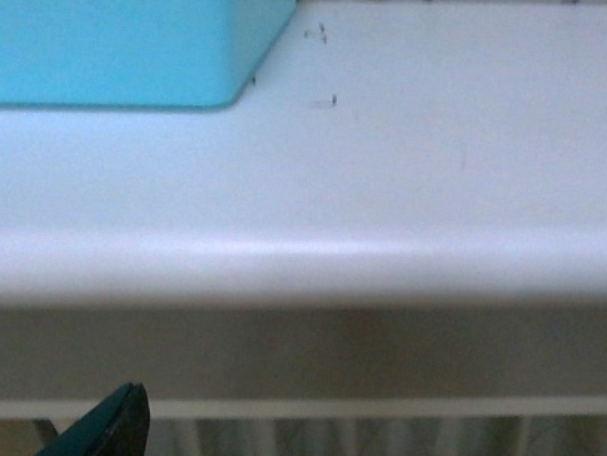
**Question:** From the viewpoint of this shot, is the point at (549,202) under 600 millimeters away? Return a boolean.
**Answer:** true

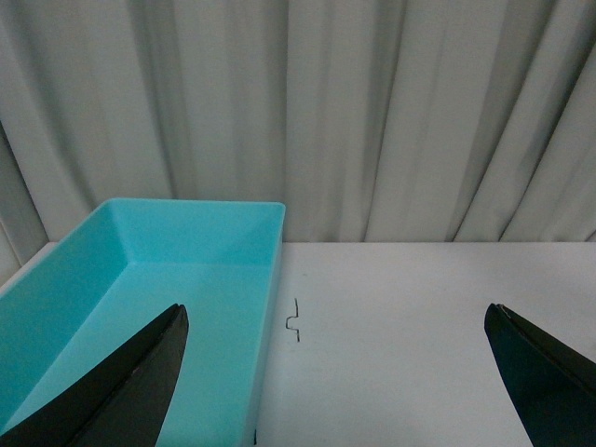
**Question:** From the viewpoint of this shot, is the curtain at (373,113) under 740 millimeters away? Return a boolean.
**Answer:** true

